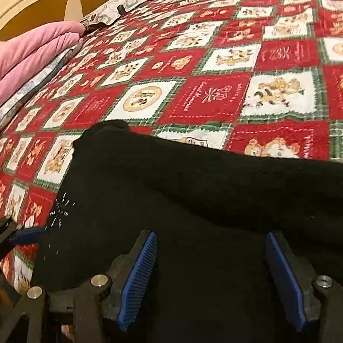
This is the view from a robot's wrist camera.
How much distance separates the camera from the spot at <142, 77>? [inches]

13.3 in

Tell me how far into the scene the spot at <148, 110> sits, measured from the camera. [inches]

10.7 in

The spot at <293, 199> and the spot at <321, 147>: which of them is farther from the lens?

the spot at <321, 147>

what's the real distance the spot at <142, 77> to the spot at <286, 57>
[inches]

8.3 in

